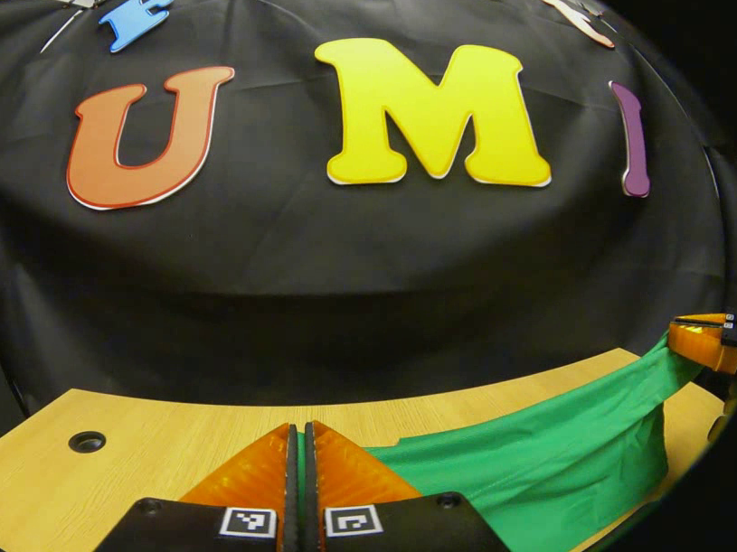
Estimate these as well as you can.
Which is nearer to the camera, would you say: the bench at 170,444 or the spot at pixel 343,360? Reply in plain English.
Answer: The bench at 170,444, I think.
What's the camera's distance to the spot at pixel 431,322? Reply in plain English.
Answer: About 41.0 cm.
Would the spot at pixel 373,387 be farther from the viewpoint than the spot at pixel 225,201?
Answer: Yes.
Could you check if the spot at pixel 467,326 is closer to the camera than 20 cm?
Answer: No.
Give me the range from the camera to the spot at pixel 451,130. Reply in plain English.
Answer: 35.4 cm, roughly.
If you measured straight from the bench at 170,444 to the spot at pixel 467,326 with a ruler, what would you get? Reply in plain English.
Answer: They're about 45.5 cm apart.
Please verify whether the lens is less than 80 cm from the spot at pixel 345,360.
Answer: Yes.
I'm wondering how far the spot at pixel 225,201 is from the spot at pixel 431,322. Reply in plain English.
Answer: Approximately 34.7 cm.
